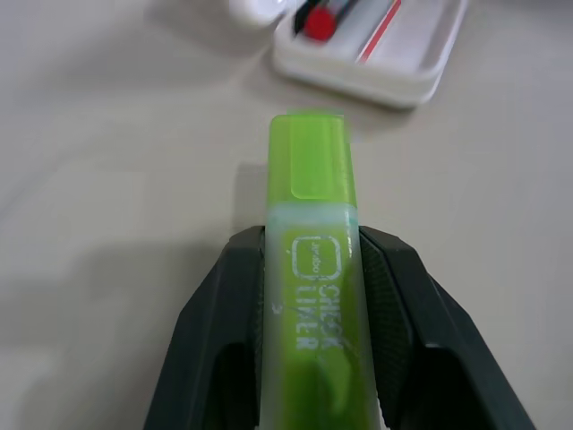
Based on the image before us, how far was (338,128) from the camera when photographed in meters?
0.11

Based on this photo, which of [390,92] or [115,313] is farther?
[390,92]

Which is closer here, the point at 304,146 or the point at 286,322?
the point at 286,322

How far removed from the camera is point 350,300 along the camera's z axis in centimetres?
8.0

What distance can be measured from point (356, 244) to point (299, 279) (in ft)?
0.06

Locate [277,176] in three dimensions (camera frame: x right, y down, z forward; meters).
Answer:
(-0.002, -0.011, 0.100)

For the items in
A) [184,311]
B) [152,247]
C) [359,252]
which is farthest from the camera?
[152,247]

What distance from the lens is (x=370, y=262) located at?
0.08 metres

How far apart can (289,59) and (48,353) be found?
0.16 metres

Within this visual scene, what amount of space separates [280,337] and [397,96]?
134 millimetres

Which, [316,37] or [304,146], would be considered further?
[316,37]

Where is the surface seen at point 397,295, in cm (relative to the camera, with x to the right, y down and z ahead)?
(2.1, 1.5, 6.7)

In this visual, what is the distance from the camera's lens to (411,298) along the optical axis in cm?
6.5

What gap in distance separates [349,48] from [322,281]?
153 mm

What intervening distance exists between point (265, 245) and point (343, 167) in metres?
0.03

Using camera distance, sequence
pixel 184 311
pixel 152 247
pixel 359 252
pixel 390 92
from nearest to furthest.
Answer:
pixel 184 311, pixel 359 252, pixel 152 247, pixel 390 92

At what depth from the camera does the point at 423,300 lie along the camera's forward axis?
0.213 feet

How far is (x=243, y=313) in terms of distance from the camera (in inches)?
2.51

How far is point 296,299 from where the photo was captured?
80 millimetres

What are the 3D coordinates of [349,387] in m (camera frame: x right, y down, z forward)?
(0.013, 0.035, 0.071)

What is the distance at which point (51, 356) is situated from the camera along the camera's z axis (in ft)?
0.34

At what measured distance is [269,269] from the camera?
0.09m
